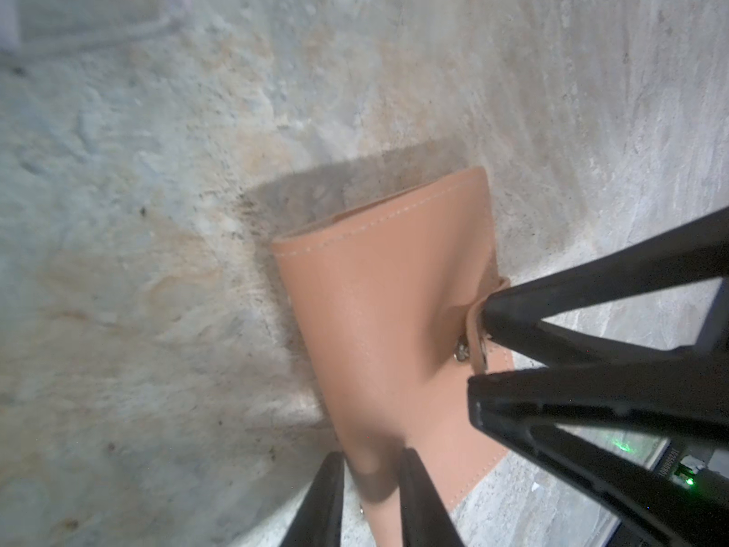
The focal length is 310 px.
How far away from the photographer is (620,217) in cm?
17.6

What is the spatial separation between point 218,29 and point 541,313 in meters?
0.10

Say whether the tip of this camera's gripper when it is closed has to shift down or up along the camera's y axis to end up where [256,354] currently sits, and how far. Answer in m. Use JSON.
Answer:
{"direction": "up", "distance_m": 0.035}

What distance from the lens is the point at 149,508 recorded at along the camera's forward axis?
7.4 cm

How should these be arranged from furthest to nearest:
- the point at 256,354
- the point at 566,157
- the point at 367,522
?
the point at 566,157
the point at 367,522
the point at 256,354

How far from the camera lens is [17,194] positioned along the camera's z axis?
2.32 inches

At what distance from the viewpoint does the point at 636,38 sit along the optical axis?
0.16 metres

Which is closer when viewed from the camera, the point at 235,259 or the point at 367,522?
the point at 235,259

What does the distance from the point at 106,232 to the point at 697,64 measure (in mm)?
325

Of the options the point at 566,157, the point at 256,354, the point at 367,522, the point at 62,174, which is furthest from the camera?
the point at 566,157

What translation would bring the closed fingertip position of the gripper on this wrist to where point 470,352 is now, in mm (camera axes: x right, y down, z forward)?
(35, -30, 11)

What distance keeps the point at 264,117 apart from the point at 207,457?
0.272 feet

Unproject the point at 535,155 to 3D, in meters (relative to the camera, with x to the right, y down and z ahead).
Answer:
(0.074, -0.047, 0.132)

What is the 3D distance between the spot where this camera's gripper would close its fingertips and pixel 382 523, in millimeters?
21

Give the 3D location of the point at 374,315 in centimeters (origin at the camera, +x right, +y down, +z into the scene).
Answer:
(0.3, 1.1, 8.3)

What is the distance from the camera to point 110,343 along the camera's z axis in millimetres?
67

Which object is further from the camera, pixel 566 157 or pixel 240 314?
pixel 566 157

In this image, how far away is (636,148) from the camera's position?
0.17 metres

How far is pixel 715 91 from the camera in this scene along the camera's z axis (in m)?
0.22

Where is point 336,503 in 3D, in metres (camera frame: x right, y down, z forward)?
(-0.007, 0.055, 0.075)

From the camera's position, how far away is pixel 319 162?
8.6 cm

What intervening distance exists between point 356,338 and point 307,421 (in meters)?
0.03

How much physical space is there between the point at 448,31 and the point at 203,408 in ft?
0.42

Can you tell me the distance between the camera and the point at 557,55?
131mm

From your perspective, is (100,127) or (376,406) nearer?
(100,127)

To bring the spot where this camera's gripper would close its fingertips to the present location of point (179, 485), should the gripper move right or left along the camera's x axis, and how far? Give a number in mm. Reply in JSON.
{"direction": "left", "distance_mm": 48}

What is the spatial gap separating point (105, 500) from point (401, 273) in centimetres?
8.8
